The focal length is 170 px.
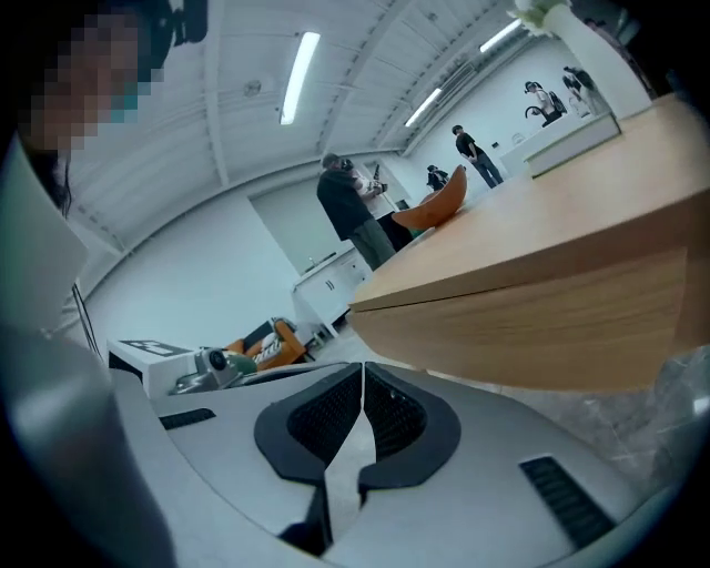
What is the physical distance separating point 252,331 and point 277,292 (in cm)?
61.4

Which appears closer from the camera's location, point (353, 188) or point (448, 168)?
point (353, 188)

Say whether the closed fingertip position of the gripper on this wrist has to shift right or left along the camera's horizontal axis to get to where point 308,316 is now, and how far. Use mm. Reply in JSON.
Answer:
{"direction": "left", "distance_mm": 740}

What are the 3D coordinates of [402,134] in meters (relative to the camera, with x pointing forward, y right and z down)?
(3.701, 1.084, -4.114)

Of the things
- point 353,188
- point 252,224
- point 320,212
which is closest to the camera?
point 353,188

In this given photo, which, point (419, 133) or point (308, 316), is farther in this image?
point (419, 133)

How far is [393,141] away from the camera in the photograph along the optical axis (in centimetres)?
381.8

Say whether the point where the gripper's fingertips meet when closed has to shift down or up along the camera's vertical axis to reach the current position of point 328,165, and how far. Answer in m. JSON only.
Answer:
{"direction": "up", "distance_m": 1.208}

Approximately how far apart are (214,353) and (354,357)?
3.614 ft

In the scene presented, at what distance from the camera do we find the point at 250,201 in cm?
229.4

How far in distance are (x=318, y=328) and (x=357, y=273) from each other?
37.25 inches

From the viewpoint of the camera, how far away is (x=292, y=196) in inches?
104.59

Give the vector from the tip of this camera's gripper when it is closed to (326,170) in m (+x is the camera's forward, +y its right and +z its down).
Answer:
(1.297, -0.339, -1.124)

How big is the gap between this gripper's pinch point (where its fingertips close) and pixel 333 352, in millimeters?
1513

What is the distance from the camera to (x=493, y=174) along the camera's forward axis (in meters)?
2.55

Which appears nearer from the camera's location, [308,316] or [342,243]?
[308,316]

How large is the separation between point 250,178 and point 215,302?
6.329 feet

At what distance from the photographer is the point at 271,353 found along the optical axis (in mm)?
1422

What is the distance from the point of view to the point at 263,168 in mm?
2231

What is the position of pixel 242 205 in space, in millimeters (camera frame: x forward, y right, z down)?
(2115, -1852, -1181)

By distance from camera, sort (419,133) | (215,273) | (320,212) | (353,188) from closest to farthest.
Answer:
(353,188)
(215,273)
(320,212)
(419,133)

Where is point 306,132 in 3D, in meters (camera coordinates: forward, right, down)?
(2.191, -0.953, -2.540)

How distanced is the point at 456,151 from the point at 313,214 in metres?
4.14

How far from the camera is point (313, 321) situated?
222.0 centimetres

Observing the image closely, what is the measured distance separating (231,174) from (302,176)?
4.130ft

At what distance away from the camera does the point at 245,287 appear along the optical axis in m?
1.96

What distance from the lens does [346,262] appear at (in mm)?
2139
